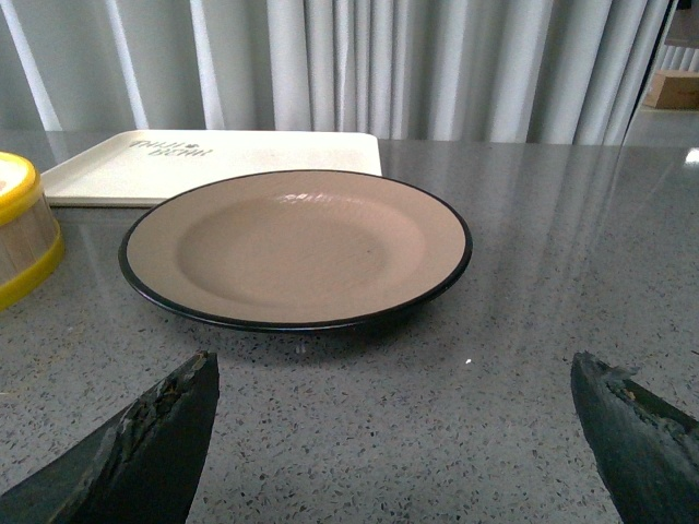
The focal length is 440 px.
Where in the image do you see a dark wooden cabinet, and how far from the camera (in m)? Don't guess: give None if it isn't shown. None
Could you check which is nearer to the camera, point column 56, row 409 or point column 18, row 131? Looks like point column 56, row 409.
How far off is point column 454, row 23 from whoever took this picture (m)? I'd estimate 0.612 m.
